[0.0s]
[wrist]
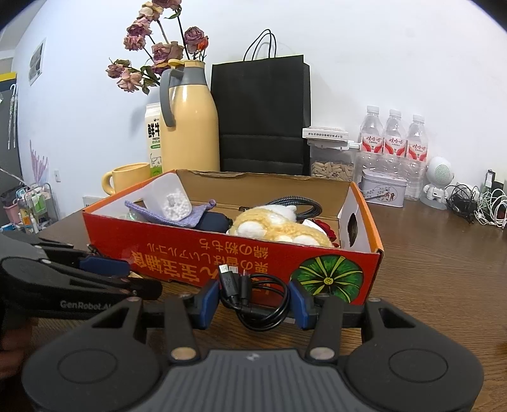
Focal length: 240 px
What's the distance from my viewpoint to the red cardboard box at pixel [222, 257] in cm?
19.5 centimetres
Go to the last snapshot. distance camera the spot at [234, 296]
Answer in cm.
12.7 centimetres
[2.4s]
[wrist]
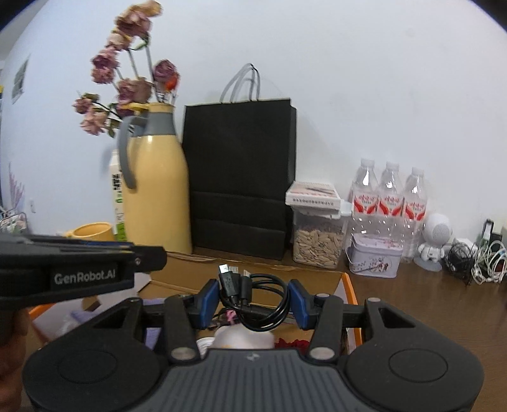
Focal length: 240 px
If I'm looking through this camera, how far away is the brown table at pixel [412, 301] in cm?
33.3 centimetres
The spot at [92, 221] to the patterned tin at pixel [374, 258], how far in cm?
100.4 centimetres
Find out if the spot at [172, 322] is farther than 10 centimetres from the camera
no
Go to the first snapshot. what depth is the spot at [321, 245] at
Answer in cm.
19.2 centimetres
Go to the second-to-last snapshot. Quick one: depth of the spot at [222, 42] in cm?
55.1 centimetres
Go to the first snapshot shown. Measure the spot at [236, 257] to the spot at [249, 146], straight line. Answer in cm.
43.0 centimetres
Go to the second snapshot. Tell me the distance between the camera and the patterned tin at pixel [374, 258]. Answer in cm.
41.2 centimetres
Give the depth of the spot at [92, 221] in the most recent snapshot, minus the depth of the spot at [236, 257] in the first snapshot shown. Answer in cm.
63.3 centimetres
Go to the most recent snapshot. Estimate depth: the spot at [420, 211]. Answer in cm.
42.7 centimetres
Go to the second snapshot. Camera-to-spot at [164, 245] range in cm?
42.0 centimetres
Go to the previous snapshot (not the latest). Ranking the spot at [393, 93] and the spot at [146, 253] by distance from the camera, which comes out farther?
the spot at [393, 93]
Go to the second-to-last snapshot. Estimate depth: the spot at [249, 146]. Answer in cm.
55.6 centimetres
